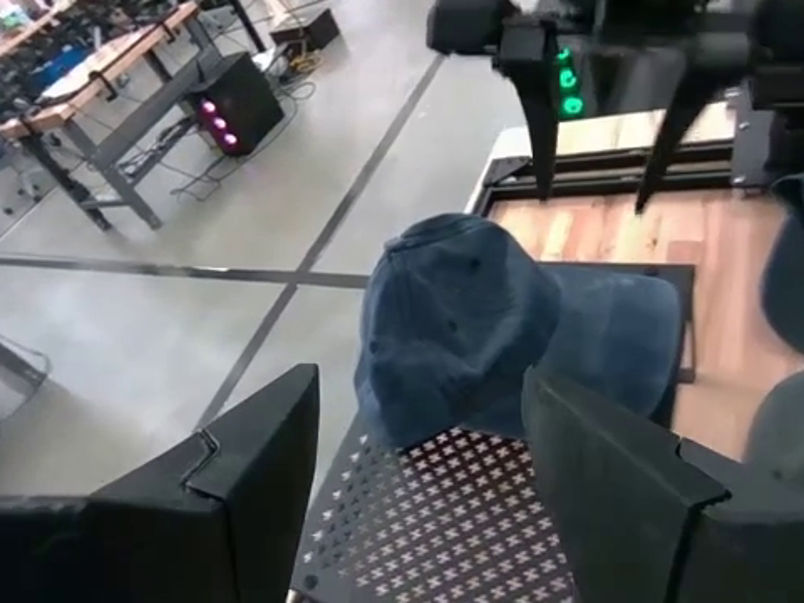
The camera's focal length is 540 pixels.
Prompt: if the hand moves 200 millimeters straight ahead, does it still fall short of the dark blue cap near (463, 335)
Response: Yes.

Prompt: what sideways move puts the gripper in line with the dark blue cap near (463, 335)? Give it in mm.
Response: right: 52

